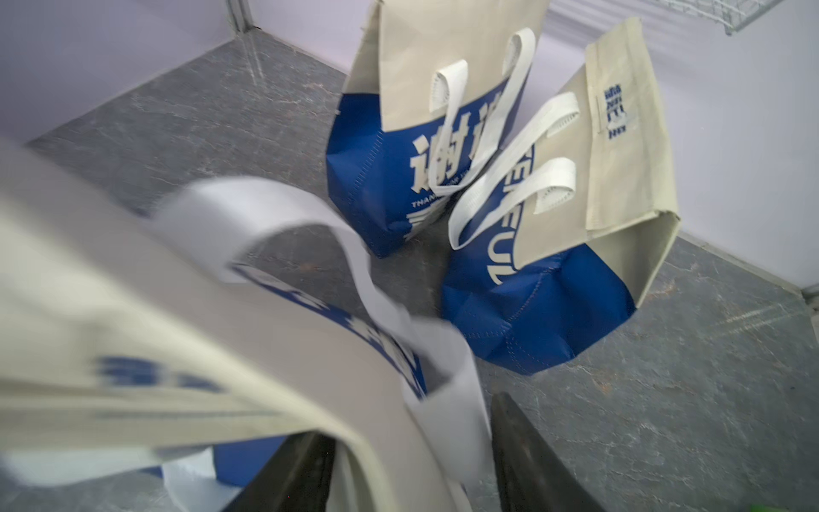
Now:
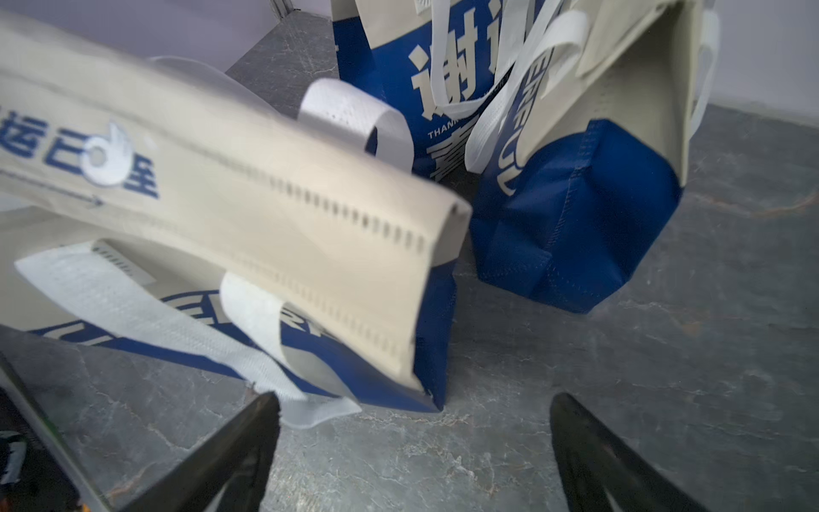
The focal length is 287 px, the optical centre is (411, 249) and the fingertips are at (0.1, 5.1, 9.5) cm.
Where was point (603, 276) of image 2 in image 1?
[555, 351]
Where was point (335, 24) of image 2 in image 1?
[343, 94]
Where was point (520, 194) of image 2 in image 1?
[504, 284]
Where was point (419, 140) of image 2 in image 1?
[403, 207]
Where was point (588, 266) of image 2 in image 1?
[545, 342]
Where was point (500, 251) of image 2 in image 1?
[468, 317]
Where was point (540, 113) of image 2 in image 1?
[537, 232]
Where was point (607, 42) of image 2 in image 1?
[610, 211]
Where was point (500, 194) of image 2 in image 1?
[487, 280]
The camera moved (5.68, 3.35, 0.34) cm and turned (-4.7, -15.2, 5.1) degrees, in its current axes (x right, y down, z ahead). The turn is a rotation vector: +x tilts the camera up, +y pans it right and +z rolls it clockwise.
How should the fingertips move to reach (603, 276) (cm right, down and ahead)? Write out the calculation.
Match in image 1: (555, 351)
Lens distortion: small
Without the rotation = (555, 351) rotated by (4.7, 15.2, -5.1) degrees = (672, 324)
Shift in x = 672 - 603 = 69 px
Pixels from centre = 672 - 411 = 261 px
Depth = (focal length * move right - pixels from centre * move ahead) / shift = (287 * 5.68 - 261 * 0.34) / 69 = (1630.16 - 88.74) / 69 = 1541.42 / 69 = 22.3 cm
Right of the camera = (x - centre x) * depth / focal length = (603 - 411) * 22.3 / 287 = 14.9 cm
Down from the camera = (y - centre y) * depth / focal length = (276 - 249) * 22.3 / 287 = 2.1 cm
From the fingertips = (right, down, depth) - fingertips = (14.9, 2.1, 22.3) - (0.1, 5.1, 9.5) = (14.8, -3.0, 12.8) cm
Is that point where the fingertips would close? no
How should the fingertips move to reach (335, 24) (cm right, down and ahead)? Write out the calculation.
Match in image 1: (343, 94)
Lens distortion: small
Without the rotation = (343, 94) rotated by (4.7, 15.2, -5.1) degrees = (404, 72)
Shift in x = 404 - 335 = 69 px
Pixels from centre = 404 - 411 = -7 px
Depth = (focal length * move right - pixels from centre * move ahead) / shift = (287 * 5.68 - (-7) * 0.34) / 69 = (1630.16 - (-2.38)) / 69 = 1632.54 / 69 = 23.7 cm
Right of the camera ≈ -6.3 cm
Down from the camera ≈ -17.3 cm
From the fingertips = (right, down, depth) - fingertips = (-6.3, -17.3, 23.7) - (0.1, 5.1, 9.5) = (-6.4, -22.4, 14.2) cm
Is that point where the fingertips would close? no
